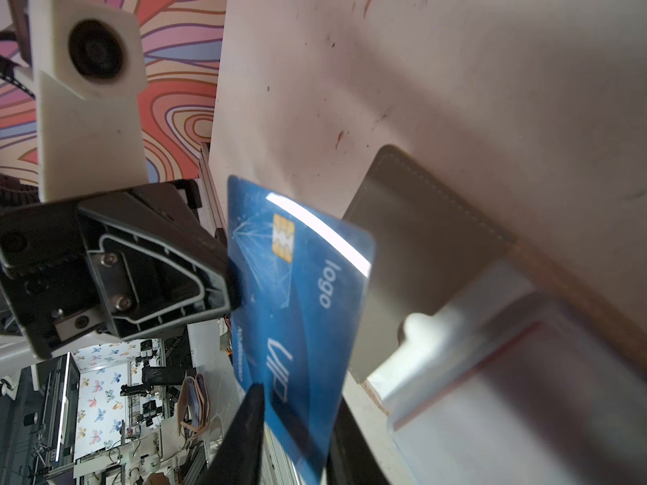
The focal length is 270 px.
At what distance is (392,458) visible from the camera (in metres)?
0.153

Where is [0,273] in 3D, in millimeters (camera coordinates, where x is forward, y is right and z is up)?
(100, -137, -12)

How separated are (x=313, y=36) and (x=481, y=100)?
0.137 metres

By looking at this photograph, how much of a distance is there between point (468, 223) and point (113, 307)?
15.8cm

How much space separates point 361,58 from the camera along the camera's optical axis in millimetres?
154

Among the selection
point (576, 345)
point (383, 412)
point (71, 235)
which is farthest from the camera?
point (383, 412)

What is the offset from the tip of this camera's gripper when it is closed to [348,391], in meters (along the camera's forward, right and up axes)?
(0.087, 0.027, -0.041)

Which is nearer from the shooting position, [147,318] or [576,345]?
[576,345]

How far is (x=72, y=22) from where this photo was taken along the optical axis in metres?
0.088

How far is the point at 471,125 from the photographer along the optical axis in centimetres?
10.9

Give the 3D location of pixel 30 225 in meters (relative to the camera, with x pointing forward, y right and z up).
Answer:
(0.096, -0.118, 0.006)

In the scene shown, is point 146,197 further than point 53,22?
Yes

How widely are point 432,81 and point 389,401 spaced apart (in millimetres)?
140

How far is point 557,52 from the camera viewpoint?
0.089m

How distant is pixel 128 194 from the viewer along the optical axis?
11.9 centimetres

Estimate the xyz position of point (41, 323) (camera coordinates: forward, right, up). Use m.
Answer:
(0.112, -0.131, -0.035)

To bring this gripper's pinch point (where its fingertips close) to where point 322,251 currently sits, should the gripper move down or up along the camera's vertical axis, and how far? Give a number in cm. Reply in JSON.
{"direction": "up", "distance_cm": 4.8}

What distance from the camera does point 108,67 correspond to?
0.104 m

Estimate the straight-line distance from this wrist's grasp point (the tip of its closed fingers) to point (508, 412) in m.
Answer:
0.071

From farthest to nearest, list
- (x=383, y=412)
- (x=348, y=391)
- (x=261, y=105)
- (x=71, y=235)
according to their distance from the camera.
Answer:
(x=261, y=105) → (x=348, y=391) → (x=383, y=412) → (x=71, y=235)

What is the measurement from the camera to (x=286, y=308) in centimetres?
7.6

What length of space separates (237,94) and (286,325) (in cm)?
34.1

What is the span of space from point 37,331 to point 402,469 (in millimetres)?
189

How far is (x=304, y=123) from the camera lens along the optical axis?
20.7 cm

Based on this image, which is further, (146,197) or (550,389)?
(146,197)

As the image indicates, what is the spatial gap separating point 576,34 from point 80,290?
0.212m

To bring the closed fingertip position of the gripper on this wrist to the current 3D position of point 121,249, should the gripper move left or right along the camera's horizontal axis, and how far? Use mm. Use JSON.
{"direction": "left", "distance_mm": 79}
